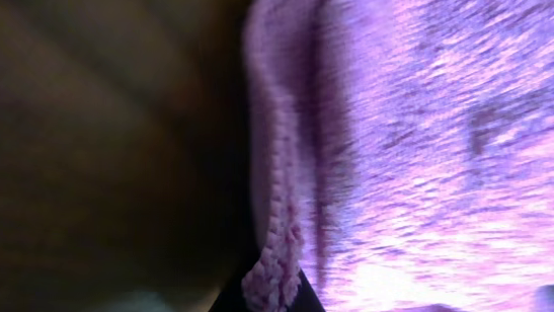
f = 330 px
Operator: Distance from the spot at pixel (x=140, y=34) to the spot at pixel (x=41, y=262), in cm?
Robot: That's roughly 4.8 cm.
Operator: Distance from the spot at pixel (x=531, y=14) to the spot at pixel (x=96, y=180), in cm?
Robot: That's roughly 11.2 cm.
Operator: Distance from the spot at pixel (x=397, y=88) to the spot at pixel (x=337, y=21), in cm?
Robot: That's roughly 2.4 cm.
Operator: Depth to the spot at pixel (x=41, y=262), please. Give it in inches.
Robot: Maybe 2.4 in.
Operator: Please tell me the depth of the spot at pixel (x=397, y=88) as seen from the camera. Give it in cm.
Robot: I'd say 8.6 cm.
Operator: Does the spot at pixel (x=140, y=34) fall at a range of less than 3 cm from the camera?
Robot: Nope.
